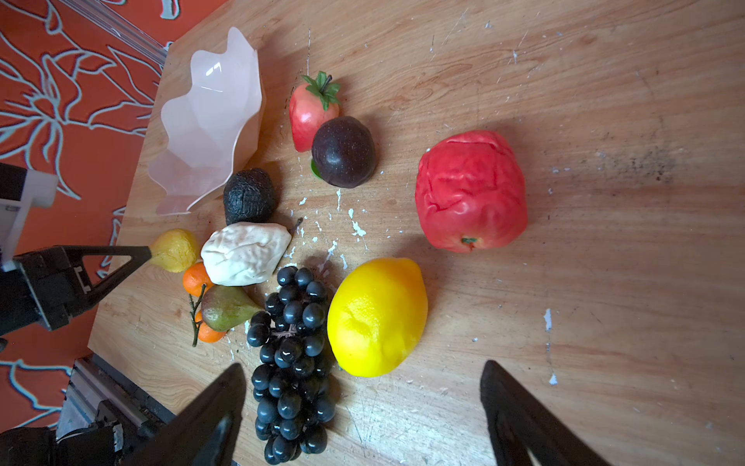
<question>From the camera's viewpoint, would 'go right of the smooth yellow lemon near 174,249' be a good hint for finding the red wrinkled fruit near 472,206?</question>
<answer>yes</answer>
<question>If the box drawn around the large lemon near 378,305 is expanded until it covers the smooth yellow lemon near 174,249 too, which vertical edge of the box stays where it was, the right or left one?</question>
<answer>right</answer>
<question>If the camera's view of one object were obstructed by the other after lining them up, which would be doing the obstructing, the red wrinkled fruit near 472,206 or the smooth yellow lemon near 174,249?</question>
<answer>the red wrinkled fruit</answer>
